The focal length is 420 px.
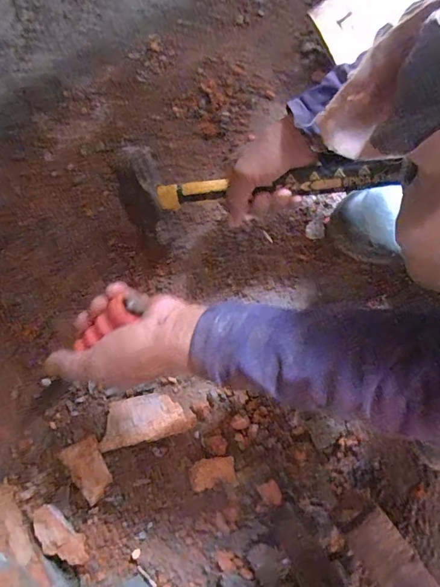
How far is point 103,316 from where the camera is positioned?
0.365m

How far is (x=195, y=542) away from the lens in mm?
495

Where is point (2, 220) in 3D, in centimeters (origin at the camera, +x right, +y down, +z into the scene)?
(-29.3, -9.9, 57.0)

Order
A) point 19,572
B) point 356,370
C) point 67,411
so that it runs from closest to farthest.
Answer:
point 356,370
point 19,572
point 67,411

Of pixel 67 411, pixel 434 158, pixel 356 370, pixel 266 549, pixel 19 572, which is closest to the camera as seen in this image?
pixel 434 158

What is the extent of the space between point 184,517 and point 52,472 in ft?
0.541

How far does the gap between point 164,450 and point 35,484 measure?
0.151 metres

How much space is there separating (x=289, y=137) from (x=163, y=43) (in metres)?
0.320

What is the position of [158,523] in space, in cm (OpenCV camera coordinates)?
(-7.3, 27.3, 50.2)

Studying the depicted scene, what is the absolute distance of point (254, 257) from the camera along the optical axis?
1.853ft

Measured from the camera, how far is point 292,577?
459 mm

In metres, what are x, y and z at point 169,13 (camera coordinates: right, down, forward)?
(-0.072, -0.402, 0.607)

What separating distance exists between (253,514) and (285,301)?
258 mm

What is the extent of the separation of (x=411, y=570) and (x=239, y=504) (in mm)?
185

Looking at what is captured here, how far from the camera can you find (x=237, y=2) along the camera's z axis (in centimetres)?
63.3

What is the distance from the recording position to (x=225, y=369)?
315mm

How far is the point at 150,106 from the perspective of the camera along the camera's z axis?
0.605 metres

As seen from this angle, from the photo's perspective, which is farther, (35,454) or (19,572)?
(35,454)

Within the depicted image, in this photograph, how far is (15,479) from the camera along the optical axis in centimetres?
49.1

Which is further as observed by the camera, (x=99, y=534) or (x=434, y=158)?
(x=99, y=534)

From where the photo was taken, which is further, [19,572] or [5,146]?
[5,146]

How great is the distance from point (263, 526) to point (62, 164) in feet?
1.720

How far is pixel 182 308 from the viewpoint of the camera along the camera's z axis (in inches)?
13.74
